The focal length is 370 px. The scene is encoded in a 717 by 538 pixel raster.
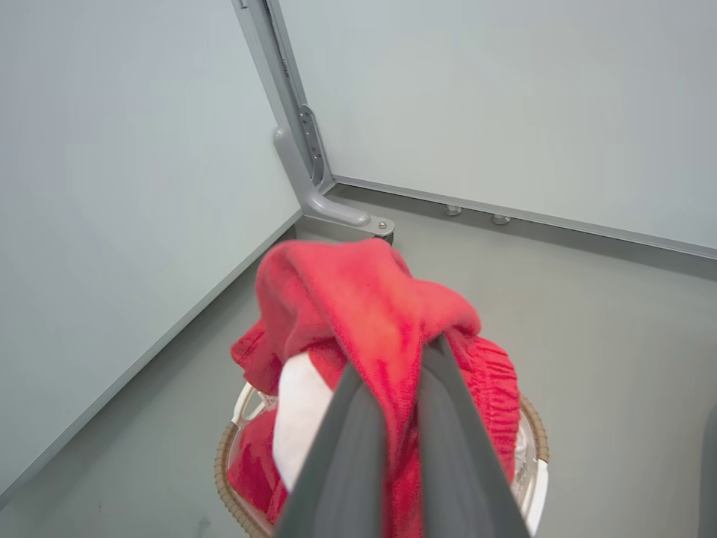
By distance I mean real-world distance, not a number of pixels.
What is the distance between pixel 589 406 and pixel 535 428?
20.6 cm

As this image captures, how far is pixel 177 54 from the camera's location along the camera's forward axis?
502 mm

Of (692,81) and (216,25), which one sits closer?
(692,81)

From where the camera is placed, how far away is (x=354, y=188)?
0.949m

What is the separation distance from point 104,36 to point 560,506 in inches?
29.79

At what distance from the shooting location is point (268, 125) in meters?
0.654

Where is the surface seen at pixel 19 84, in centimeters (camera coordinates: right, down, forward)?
(-34.8, -19.0, 38.4)

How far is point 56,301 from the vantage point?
469 millimetres

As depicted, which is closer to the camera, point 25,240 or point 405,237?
point 25,240

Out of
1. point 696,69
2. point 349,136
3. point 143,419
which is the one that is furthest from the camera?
point 349,136

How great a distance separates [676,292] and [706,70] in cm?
33.8

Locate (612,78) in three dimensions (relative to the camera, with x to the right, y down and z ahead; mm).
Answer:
(328, -247, 439)

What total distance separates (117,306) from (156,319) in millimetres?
64

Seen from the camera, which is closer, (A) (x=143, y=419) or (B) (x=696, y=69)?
(B) (x=696, y=69)

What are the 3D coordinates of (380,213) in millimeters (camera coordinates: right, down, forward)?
(53, -129, 854)

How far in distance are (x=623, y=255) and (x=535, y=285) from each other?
17.7cm

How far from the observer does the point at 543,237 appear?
2.279ft

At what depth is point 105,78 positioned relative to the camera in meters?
0.445

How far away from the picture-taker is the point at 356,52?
2.025ft

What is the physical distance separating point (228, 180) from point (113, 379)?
1.131 ft

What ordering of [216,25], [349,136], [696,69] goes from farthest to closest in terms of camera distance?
1. [349,136]
2. [216,25]
3. [696,69]

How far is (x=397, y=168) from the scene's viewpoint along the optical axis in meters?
0.741

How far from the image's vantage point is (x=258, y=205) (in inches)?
27.00
